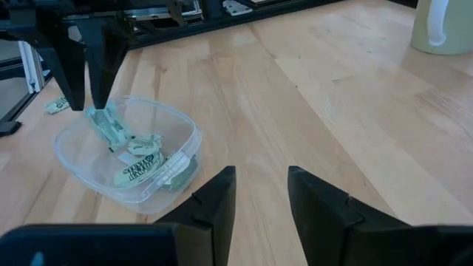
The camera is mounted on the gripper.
How far is the pale green sachet seen at x=56, y=106 from the end of the gripper fingers (mm)? Answer in JSON.
Answer:
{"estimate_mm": 407}
